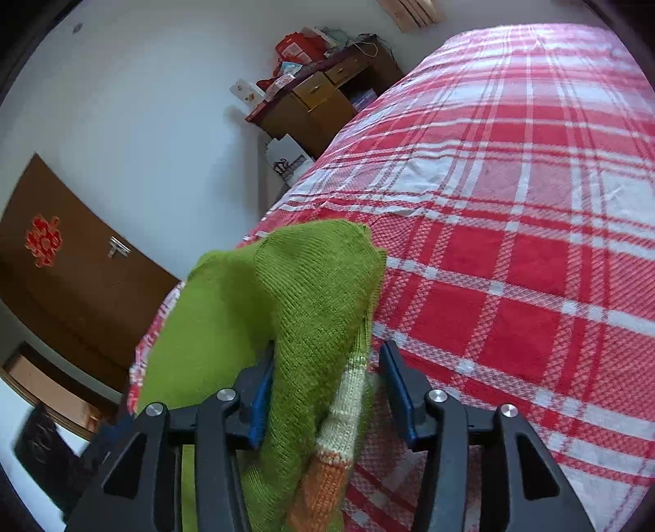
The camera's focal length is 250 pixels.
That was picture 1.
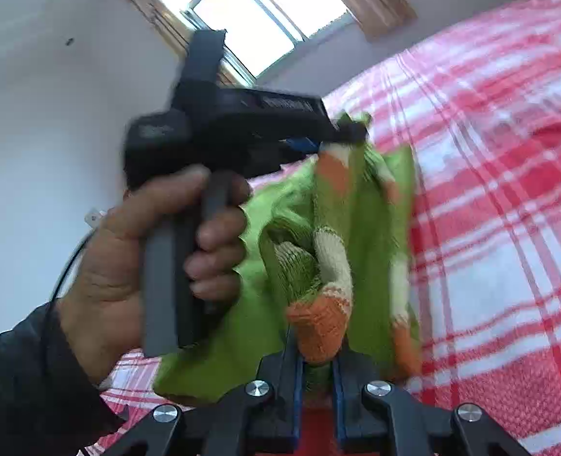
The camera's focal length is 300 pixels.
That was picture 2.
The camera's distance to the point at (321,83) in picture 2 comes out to 190.3 centimetres.
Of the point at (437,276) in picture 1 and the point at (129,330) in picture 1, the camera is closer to the point at (437,276) in picture 1.
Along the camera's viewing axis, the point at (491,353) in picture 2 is 9.4 centimetres out.
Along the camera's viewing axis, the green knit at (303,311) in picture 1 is 9.6 centimetres out.
